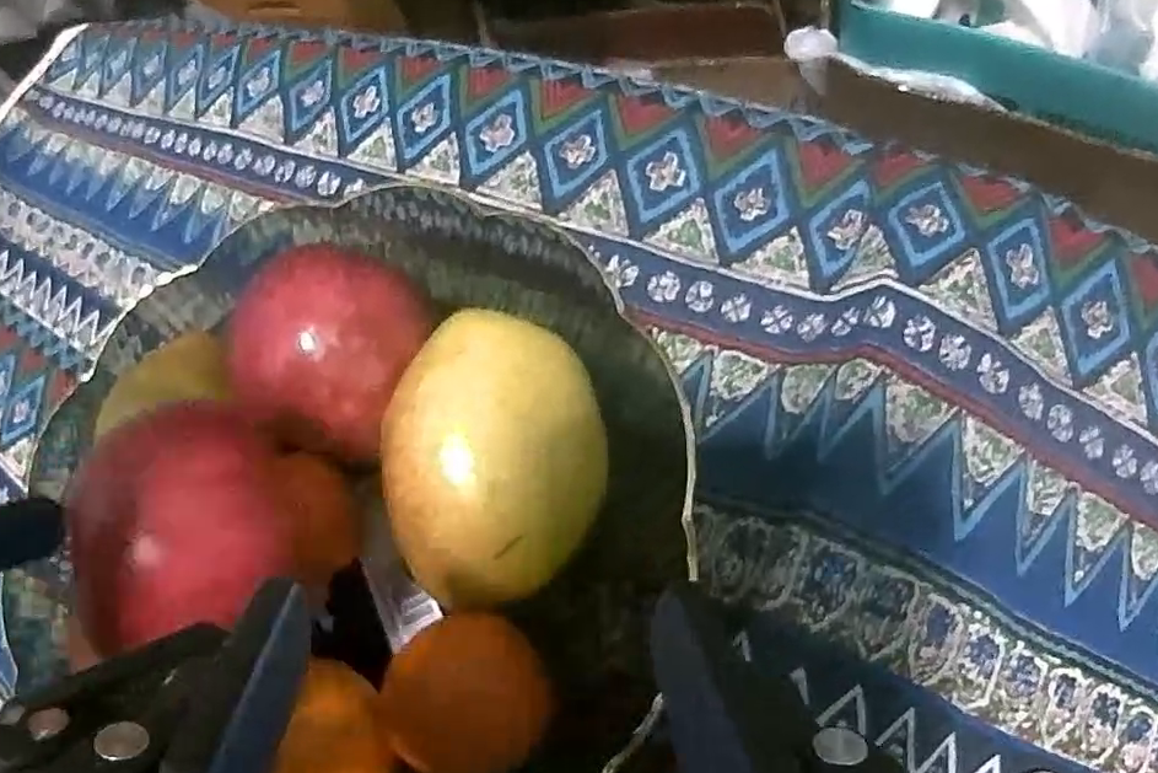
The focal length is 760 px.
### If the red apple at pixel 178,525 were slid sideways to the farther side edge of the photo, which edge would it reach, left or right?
Right

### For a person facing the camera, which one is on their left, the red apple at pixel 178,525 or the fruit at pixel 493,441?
The fruit

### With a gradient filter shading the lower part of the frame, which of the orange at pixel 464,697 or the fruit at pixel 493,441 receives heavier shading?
The orange

